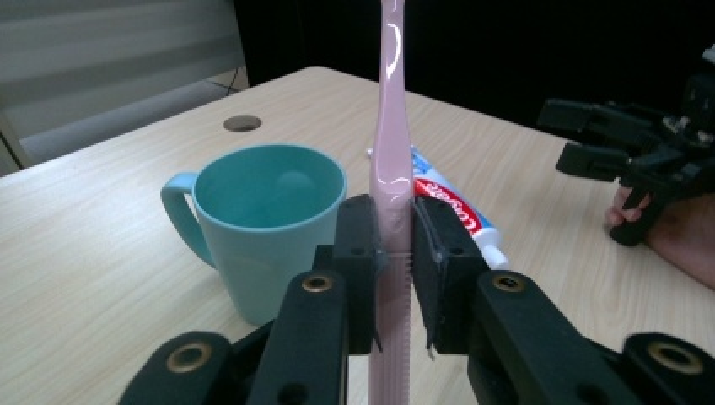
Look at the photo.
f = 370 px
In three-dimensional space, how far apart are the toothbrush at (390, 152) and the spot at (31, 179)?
41.9cm
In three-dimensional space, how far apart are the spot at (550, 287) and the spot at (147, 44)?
155.8cm
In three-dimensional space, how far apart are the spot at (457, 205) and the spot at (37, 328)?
31.5cm
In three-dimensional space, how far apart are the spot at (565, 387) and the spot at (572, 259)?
31.3cm
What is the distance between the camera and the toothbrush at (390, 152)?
10.2cm
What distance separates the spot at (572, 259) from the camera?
31.6cm
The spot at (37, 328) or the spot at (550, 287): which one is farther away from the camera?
the spot at (550, 287)
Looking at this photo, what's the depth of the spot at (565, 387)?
4.8cm
